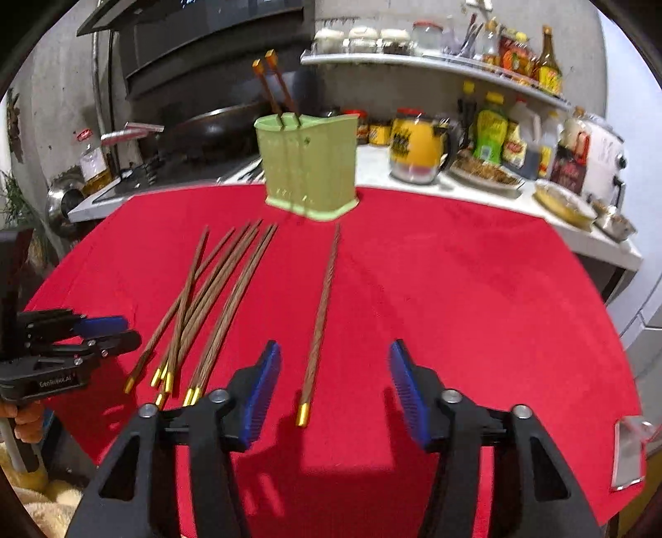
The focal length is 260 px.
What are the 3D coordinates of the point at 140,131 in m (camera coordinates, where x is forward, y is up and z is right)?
(0.428, 0.392, -0.501)

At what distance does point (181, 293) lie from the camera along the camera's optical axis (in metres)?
0.239

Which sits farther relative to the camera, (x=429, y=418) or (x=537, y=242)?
(x=537, y=242)

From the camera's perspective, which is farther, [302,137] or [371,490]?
[302,137]

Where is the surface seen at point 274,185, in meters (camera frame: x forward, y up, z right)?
(0.361, 0.149, -0.090)

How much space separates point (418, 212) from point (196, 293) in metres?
0.315

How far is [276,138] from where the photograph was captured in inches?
11.68

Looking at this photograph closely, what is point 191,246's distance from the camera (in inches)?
12.11

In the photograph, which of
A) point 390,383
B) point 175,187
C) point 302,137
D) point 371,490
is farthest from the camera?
point 175,187

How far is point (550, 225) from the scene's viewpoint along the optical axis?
34.2cm

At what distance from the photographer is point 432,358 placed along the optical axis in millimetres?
183

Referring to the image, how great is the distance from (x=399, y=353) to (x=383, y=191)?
0.360m

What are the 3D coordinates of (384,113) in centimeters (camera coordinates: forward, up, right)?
(67.2, 53.9, 16.1)

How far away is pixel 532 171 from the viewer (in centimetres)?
54.6

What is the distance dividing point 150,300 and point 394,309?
26.1cm

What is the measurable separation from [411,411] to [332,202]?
29.7cm

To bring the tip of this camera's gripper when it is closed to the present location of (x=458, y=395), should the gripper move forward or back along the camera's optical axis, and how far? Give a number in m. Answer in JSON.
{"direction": "back", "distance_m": 0.056}

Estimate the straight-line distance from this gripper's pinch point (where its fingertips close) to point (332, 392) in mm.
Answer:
55

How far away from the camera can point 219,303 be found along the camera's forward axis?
23.2 centimetres

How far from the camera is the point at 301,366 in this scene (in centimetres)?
18.3

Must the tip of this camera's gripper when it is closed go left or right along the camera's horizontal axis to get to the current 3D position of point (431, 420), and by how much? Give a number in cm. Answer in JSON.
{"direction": "right", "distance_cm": 2.9}

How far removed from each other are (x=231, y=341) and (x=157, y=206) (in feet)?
1.414

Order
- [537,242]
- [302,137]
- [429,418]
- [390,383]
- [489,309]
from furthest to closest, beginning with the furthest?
[537,242], [302,137], [489,309], [390,383], [429,418]

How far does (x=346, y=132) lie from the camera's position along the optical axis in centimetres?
28.2

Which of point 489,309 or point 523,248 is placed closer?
point 489,309

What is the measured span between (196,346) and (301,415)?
112mm

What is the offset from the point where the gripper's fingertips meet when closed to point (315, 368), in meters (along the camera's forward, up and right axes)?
(0.049, -0.026, -0.015)
